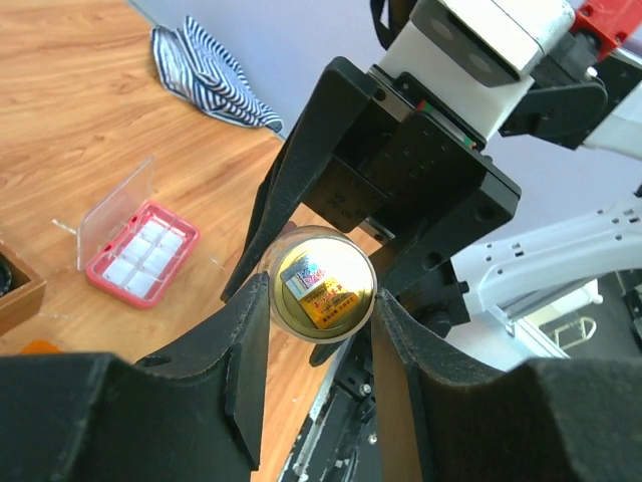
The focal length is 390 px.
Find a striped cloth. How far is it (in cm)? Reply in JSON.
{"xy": [199, 70], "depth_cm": 57.3}
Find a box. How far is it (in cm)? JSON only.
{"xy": [21, 303], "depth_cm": 27.2}
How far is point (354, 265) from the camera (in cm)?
14.3
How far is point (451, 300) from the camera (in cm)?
40.1
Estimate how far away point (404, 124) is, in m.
0.167
